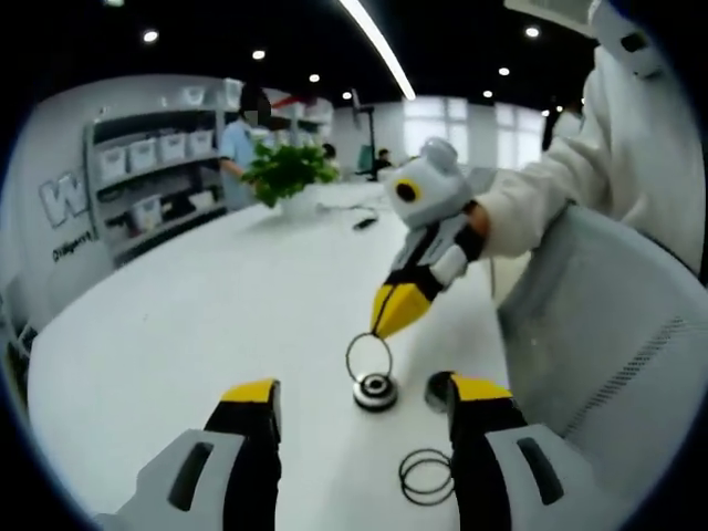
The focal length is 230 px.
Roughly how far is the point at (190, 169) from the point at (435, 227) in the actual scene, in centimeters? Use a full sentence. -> Measured in 3D, the distance from the point at (190, 169) to the point at (435, 227) is 294.3 cm.
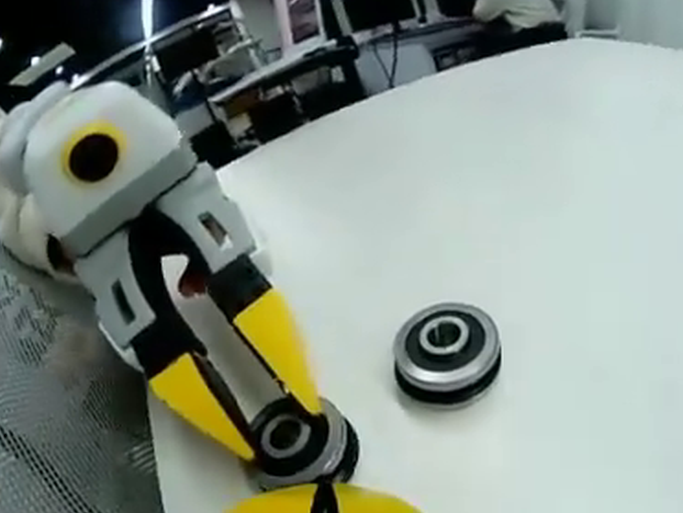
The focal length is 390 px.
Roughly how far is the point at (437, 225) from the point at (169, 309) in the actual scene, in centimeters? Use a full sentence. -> Measured in 3D, the distance from the point at (437, 225) to the point at (169, 309) is 16.8 cm.
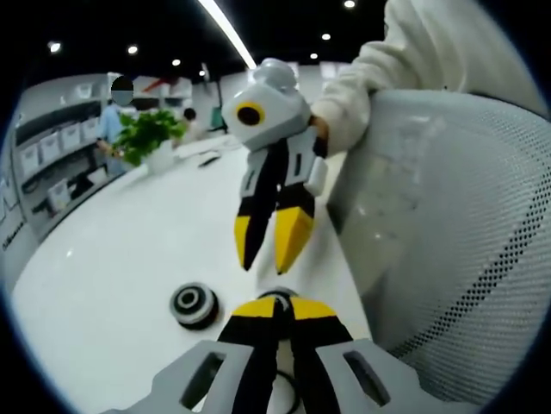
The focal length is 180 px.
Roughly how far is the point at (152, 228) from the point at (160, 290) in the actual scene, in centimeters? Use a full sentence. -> Measured in 3D, the distance from the point at (152, 228) to the point at (160, 290) is 15.5 cm.
